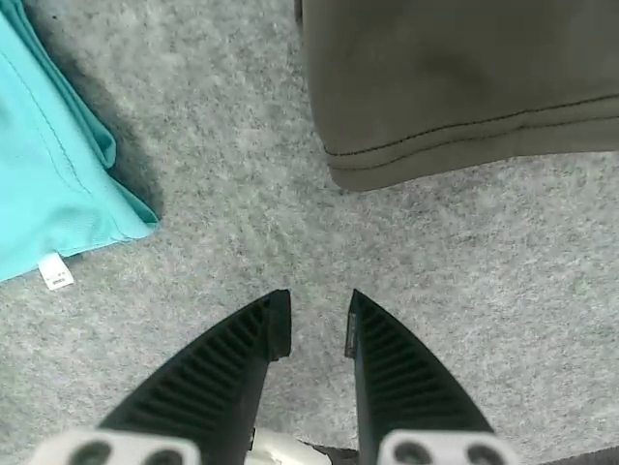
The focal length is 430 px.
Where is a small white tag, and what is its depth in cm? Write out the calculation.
Pixel: (56, 275)
Edges: (47, 256), (62, 286)
Size in pixels = √((62 − 47)² + (286 − 256)²) = 34 px
Real size ≈ 1.5 cm
Depth = focal length × real size ÷ size in pixels = 430 × 1.5 ÷ 34 = 19.0 cm
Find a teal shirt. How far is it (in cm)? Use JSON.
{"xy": [63, 205], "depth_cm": 18.9}
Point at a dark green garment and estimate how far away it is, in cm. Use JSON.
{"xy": [427, 87], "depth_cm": 14.2}
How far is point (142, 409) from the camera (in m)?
0.084
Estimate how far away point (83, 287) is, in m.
0.219
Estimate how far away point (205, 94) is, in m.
0.165
